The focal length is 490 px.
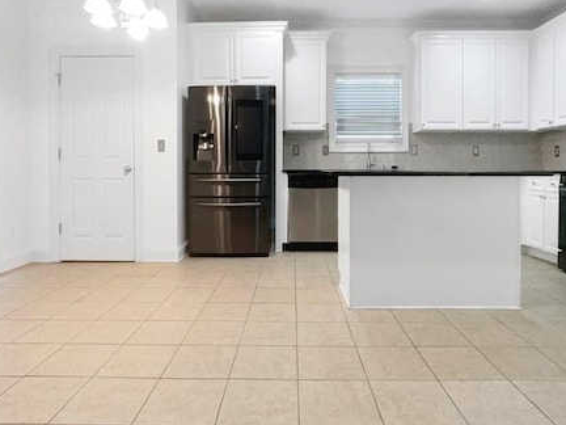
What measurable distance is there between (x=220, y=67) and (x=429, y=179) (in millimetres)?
3077

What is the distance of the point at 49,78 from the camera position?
474 centimetres

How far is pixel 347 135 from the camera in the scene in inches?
238

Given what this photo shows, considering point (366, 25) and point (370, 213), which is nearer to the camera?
point (370, 213)

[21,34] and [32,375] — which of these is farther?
[21,34]

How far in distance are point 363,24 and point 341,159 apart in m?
1.63

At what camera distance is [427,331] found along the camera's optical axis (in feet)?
8.66

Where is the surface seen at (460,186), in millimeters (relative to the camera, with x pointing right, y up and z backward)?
(1097, 158, -3040)

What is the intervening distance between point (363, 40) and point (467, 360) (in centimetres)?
463

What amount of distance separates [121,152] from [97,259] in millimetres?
1083

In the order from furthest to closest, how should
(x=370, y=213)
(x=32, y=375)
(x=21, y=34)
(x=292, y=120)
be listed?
1. (x=292, y=120)
2. (x=21, y=34)
3. (x=370, y=213)
4. (x=32, y=375)

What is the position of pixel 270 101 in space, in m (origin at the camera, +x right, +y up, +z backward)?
(-0.13, 1.15, -5.10)

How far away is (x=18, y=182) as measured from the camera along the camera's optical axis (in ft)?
14.9

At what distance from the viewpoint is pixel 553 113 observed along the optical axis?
16.7ft

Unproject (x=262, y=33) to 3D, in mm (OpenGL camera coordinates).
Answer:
(-219, 1924, -5275)

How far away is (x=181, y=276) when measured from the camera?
4160 mm

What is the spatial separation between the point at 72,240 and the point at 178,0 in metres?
2.59

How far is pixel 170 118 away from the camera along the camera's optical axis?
4.79 metres

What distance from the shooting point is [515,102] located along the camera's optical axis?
5558 mm

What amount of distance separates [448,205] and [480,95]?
3.08 meters

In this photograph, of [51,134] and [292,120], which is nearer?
[51,134]

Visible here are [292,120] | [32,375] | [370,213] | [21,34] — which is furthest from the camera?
[292,120]

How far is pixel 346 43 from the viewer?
595cm
